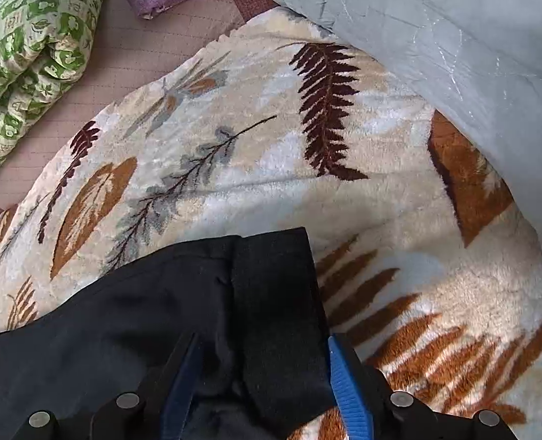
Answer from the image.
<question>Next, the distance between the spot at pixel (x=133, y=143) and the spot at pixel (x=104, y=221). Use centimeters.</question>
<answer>11.7cm</answer>
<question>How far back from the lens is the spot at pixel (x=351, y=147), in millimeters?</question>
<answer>221mm</answer>
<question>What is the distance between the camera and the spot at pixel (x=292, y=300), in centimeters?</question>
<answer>14.8cm</answer>
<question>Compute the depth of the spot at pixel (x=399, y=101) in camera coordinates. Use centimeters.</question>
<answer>22.7cm</answer>
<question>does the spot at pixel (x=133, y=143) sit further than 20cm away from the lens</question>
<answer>yes</answer>
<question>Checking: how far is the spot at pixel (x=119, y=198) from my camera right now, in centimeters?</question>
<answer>30.9cm</answer>
